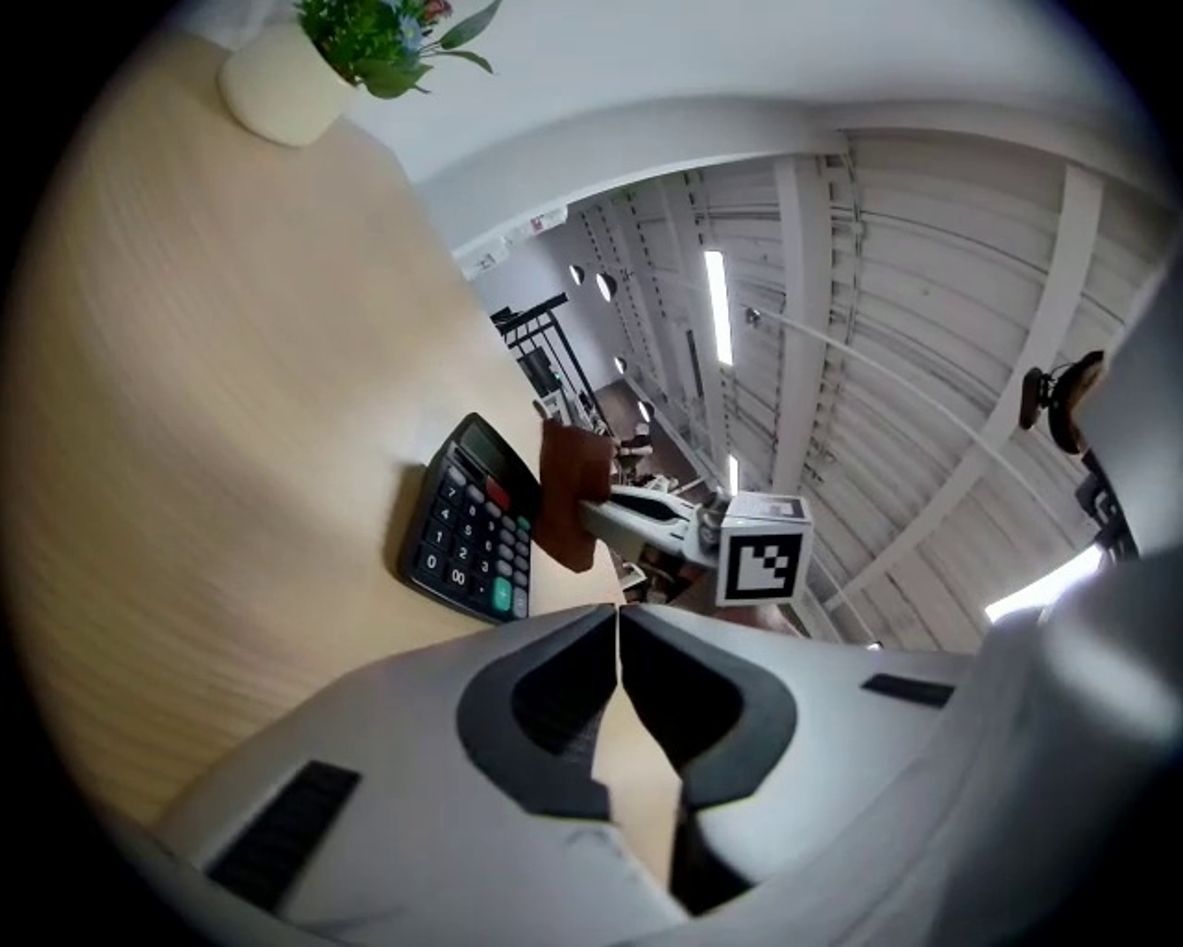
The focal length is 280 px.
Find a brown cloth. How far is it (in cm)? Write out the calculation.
Pixel: (570, 494)
Edge pixels: (541, 494), (606, 500)
Size in pixels = √((606 - 541)² + (500 - 494)²) = 65 px
Physical size ≈ 6.3 cm
Distance from the camera = focal length · physical size / size in pixels = 280 · 6.3 / 65 = 27.1 cm
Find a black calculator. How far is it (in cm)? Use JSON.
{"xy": [472, 542], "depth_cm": 19.0}
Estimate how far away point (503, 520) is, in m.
0.23
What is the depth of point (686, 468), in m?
5.26
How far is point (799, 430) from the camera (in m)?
2.87
